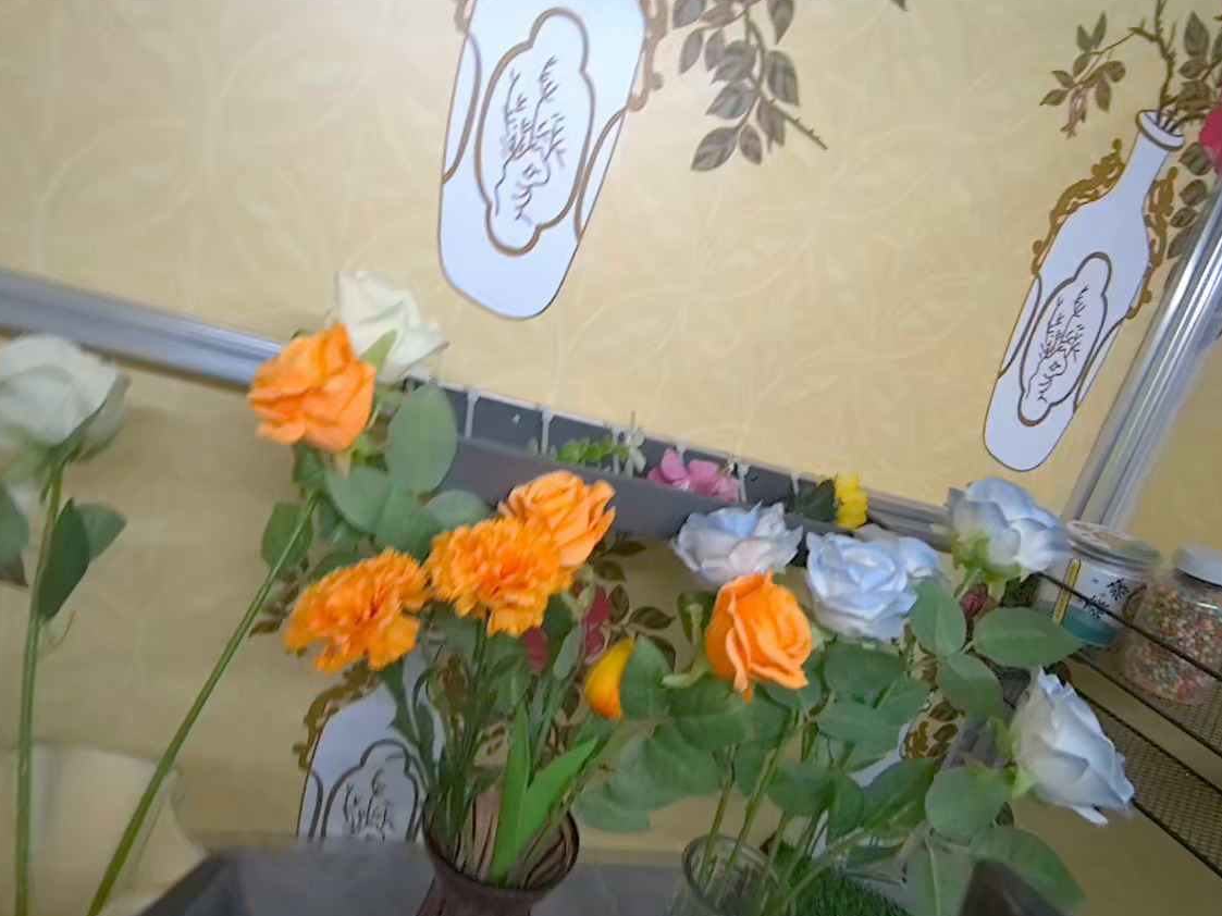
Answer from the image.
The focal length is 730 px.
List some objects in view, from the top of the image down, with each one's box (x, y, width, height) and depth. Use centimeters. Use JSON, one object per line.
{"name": "white rose", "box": [328, 271, 117, 113], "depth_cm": 43.6}
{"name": "orange flower", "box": [248, 324, 127, 129], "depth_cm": 36.9}
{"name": "orange flower", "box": [499, 471, 115, 98], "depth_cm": 44.0}
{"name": "white rose", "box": [948, 478, 118, 102], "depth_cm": 48.1}
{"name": "white rose", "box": [674, 504, 129, 83], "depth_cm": 45.1}
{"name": "orange flower", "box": [428, 517, 143, 118], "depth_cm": 37.3}
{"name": "clear jar", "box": [1034, 521, 127, 128], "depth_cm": 66.4}
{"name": "white rose", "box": [806, 534, 110, 108], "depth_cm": 44.1}
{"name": "orange flower", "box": [284, 550, 143, 122], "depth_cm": 36.1}
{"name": "orange flower", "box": [705, 573, 108, 127], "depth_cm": 39.7}
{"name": "orange flower", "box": [583, 639, 52, 80], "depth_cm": 44.3}
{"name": "white rose", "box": [1011, 669, 123, 156], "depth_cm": 39.7}

